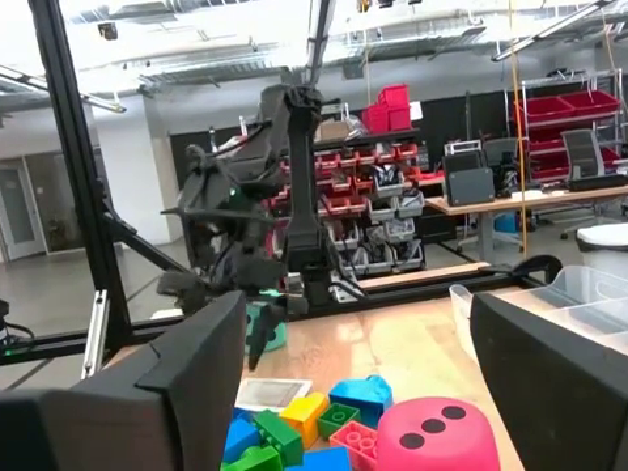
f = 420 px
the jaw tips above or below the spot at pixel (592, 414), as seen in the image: Above
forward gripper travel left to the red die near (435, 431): 5.0 inches
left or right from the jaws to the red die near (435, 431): Right
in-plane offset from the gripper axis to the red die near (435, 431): Right: 2.6 inches / down: 6.6 inches
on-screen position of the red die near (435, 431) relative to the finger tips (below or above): Below
